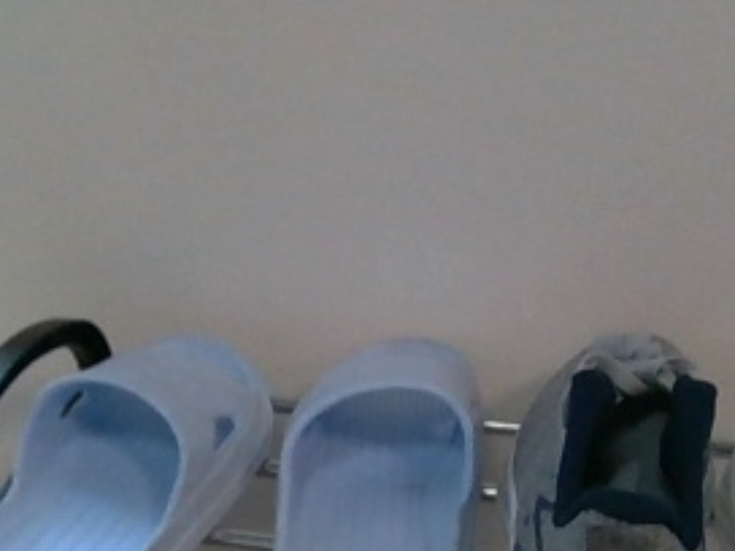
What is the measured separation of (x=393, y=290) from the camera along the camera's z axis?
23.92 inches

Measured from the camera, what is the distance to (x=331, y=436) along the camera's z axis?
535 mm

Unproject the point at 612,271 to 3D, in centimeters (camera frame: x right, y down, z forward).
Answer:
(13.1, -0.1, 58.0)

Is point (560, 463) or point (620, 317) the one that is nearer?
point (560, 463)

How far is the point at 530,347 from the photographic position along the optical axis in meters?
0.607

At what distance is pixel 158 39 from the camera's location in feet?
1.879

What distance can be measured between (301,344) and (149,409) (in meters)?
0.154

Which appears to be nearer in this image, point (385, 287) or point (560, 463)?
point (560, 463)

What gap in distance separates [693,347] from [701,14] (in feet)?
0.575

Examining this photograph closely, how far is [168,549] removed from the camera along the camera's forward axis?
1.418ft

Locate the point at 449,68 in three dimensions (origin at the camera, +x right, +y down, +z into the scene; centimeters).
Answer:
(4.1, -10.1, 55.2)

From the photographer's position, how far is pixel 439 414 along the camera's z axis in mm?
528

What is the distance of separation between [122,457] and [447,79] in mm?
244

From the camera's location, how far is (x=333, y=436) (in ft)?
1.760

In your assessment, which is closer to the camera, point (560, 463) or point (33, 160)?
point (560, 463)

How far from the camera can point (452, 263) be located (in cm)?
59.5

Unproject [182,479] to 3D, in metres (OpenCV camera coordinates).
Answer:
(-0.077, 0.085, 0.442)

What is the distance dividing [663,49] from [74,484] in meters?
0.341

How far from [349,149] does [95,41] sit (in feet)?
0.468

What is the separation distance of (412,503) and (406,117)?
199 mm

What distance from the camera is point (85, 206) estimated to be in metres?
0.621
